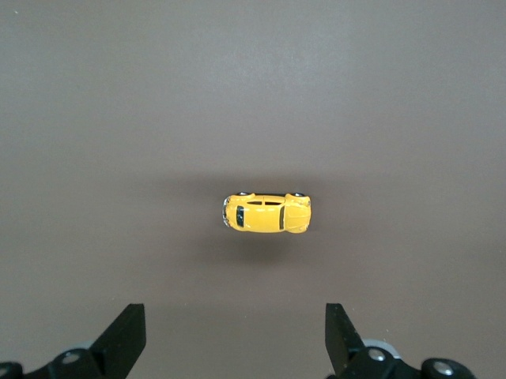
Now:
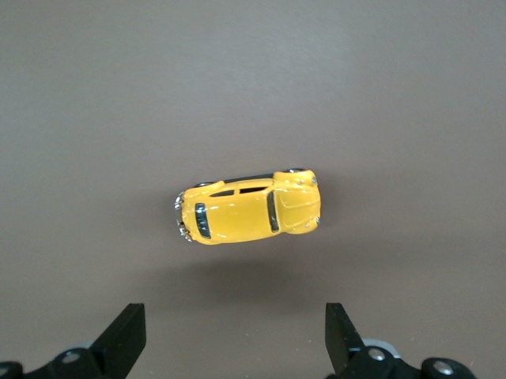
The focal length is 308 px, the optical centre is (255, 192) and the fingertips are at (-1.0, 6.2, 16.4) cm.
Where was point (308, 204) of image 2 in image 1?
[303, 217]
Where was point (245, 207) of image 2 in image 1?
[267, 213]
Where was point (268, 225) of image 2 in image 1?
[278, 225]
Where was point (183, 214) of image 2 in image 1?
[227, 209]
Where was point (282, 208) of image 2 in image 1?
[287, 216]
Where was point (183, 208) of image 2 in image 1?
[228, 206]
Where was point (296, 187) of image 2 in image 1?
[297, 206]
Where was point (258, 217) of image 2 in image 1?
[273, 220]
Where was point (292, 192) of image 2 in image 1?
[295, 208]
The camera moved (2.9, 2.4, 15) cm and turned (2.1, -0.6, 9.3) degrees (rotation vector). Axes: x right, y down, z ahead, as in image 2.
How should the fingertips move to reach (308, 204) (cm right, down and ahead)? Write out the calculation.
In image 1: (303, 217)
Lens distortion: small, but the point shifts too little to triangulate reliably
Estimated depth ~ 22.0 cm
Right of the camera = (x - centre x) * depth / focal length = (308 - 255) * 22.0 / 308 = 3.8 cm
Down from the camera = (y - centre y) * depth / focal length = (204 - 192) * 22.0 / 308 = 0.9 cm
Offset = (right, down, depth) - fingertips = (3.8, 0.9, 22.0) - (-1.0, 6.2, 16.4) = (4.8, -5.3, 5.6) cm
If I closed now, would that point be between the fingertips? no
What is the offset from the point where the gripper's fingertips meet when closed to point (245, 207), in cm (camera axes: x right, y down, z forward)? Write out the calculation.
In image 1: (267, 213)
Lens distortion: small
With the camera's turn undone = (267, 213) rotated by (-2.1, 0.6, -9.3) degrees = (274, 222)
Shift in x = 274 - 245 = 29 px
Pixels from centre = 274 - 255 = 19 px
Depth = (focal length * move right - pixels from centre * move ahead) / shift = (308 * 2.9 - 19 * 15) / 29 = (893.2 - 285) / 29 = 608.2 / 29 = 21.0 cm
Right of the camera = (x - centre x) * depth / focal length = (245 - 255) * 21.0 / 308 = -0.7 cm
Down from the camera = (y - centre y) * depth / focal length = (207 - 192) * 21.0 / 308 = 1.0 cm
Offset = (right, down, depth) - fingertips = (-0.7, 1.0, 21.0) - (-1.0, 6.2, 16.4) = (0.3, -5.2, 4.6) cm
If I closed now, would that point be between the fingertips? no
